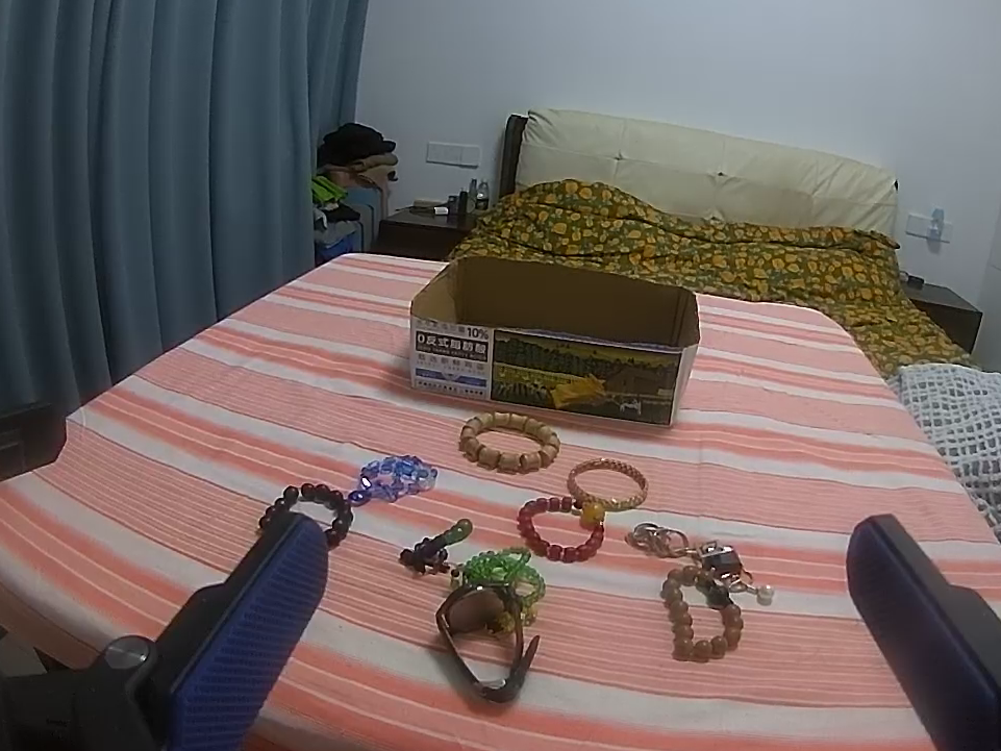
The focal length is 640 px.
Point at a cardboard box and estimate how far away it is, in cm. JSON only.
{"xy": [505, 333], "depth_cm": 61.7}
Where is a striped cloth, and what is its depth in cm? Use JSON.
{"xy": [790, 747], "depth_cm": 28.5}
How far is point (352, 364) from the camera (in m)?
0.680
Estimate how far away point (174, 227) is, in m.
1.614
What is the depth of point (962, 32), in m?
2.411
